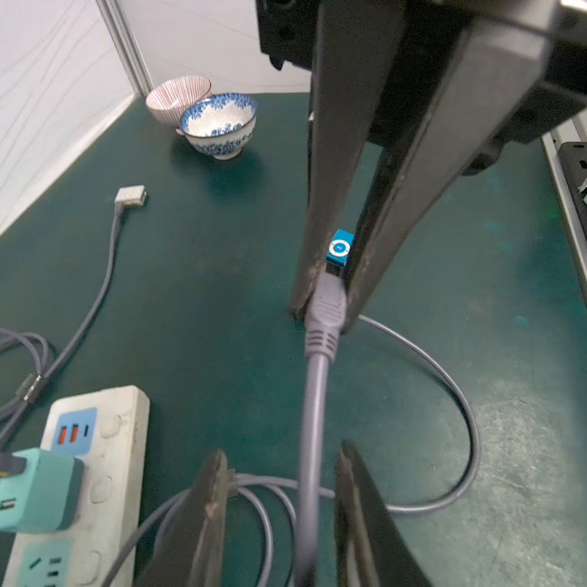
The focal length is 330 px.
the teal plug horizontal offset from tool tip ... Left: 14.1 cm.
the white power strip ahead of fingertips along the gripper's axis ... 12.6 cm.
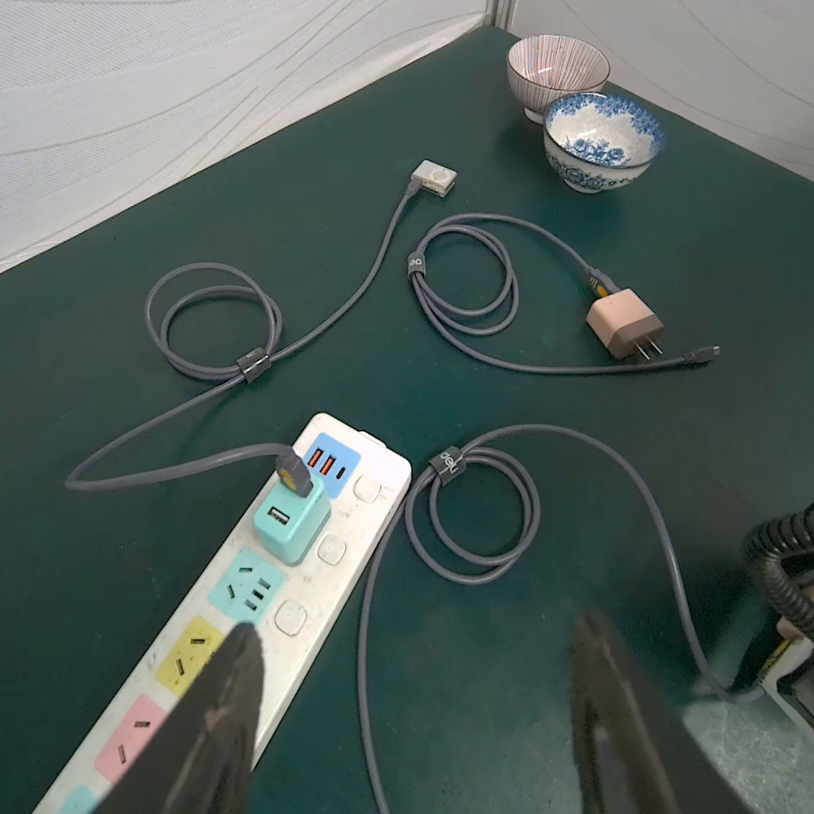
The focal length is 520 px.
the plug at (628, 328) horizontal offset from tool tip ... Right: 18.9 cm.
the white power strip at (248, 584) ahead of fingertips along the gripper's axis ... 15.5 cm.
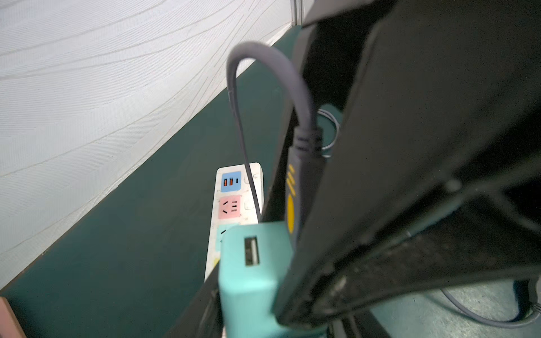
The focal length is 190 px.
the white power strip horizontal offset from tool tip ... Left: 5.1 cm.
the white power strip ahead of fingertips along the gripper's axis ... 16.7 cm.
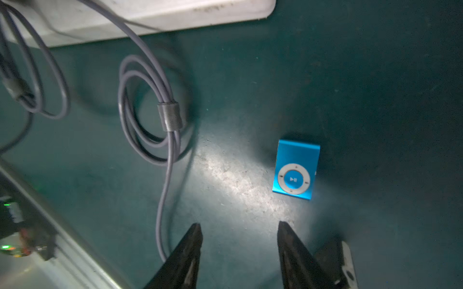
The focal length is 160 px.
the white power strip at (66, 23) horizontal offset from tool tip ... Left: 16.2 cm.
the white power strip at (66, 23) ahead of fingertips along the gripper's axis ... 11.8 cm.
